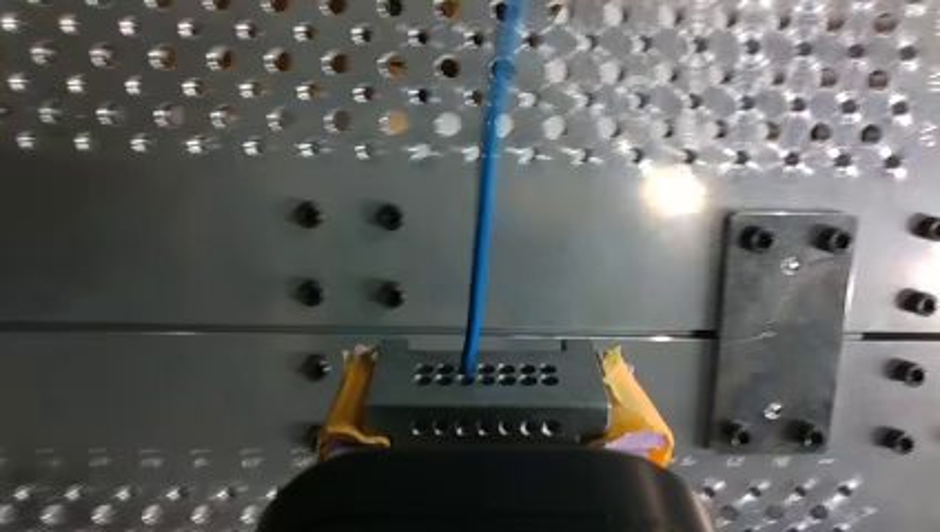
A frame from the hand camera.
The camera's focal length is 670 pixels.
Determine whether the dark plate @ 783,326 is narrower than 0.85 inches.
No

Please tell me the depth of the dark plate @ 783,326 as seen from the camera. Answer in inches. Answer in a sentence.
Relative to the camera, the dark plate @ 783,326 sits at a depth of 10.4 inches.

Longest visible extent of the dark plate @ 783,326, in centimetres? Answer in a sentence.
The length of the dark plate @ 783,326 is about 9.8 centimetres.

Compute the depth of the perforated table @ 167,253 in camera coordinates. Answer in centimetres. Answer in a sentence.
Seen from the camera, the perforated table @ 167,253 lies at a depth of 25.1 centimetres.

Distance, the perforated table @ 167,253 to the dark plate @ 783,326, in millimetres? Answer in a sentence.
Measured in 3D, the distance from the perforated table @ 167,253 to the dark plate @ 783,326 is 239 millimetres.

